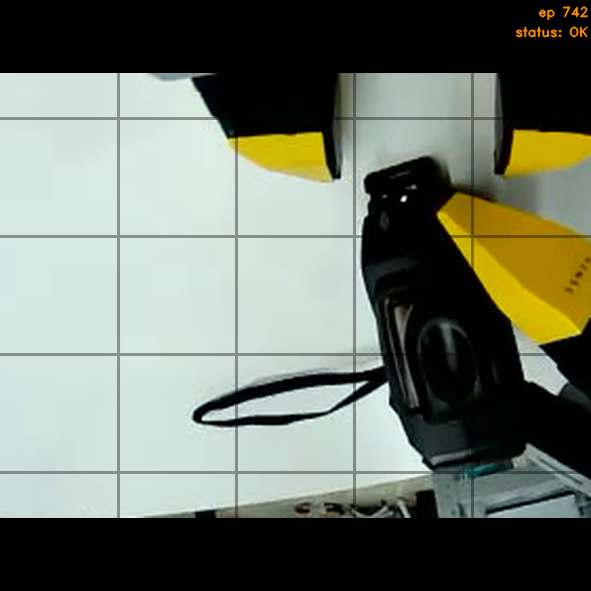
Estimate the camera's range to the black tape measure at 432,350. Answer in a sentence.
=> Its depth is about 12.7 cm.
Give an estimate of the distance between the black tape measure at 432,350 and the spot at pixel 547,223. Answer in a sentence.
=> My estimate is 5.0 cm.
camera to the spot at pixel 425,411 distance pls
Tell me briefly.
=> 12.8 cm or so.
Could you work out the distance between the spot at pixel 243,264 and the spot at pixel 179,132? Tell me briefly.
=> Just about 6.5 cm.
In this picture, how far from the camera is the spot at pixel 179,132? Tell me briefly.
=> Maybe 13.2 cm.
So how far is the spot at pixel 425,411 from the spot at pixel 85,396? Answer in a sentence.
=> That's roughly 23.5 cm.
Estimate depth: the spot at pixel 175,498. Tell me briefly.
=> Depth: 51.4 cm.
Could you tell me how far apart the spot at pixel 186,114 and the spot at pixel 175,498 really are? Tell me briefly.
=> Around 50.6 cm.
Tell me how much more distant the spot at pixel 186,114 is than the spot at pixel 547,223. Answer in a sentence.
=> My estimate is 2.6 cm.
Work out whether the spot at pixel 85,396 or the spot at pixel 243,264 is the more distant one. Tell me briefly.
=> The spot at pixel 85,396.
